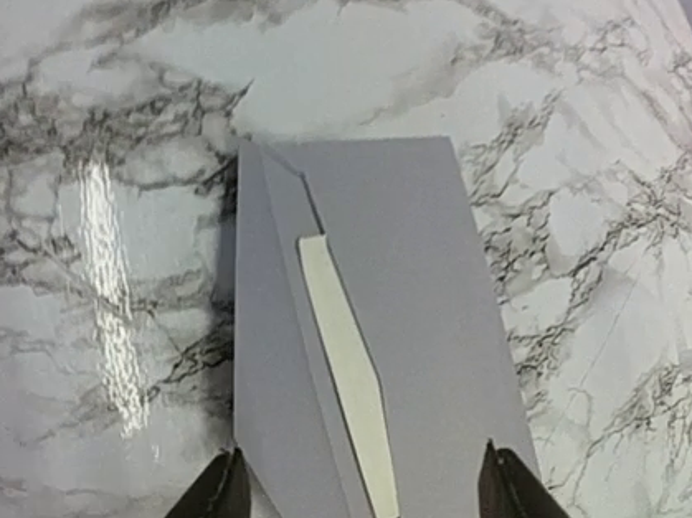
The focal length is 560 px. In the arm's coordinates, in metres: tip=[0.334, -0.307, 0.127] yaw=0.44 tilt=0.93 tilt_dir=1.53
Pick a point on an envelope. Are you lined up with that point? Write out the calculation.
Envelope: at (377, 385)
Where the gripper would land, going straight down: (198, 432)
Gap right in the picture ≈ 0.078 m
Gap up in the picture ≈ 0.020 m
Picture right, in the arm's axes = (cos(yaw), sin(yaw)) = (cos(0.44), sin(0.44)) = (0.905, 0.426)
Picture up, in the arm's axes = (-sin(yaw), cos(yaw)) = (-0.426, 0.905)
Move = gap right × picture right + gap up × picture up = 0.078 × (0.905, 0.426) + 0.020 × (-0.426, 0.905) = (0.062, 0.051) m
New position = tip + move = (0.334, -0.307) + (0.062, 0.051) = (0.396, -0.256) m
Length of the move = √(0.062² + 0.051²) = 0.080 m
Lined up (within 0.02 m)? 0.080 ≥ 0.02, so no
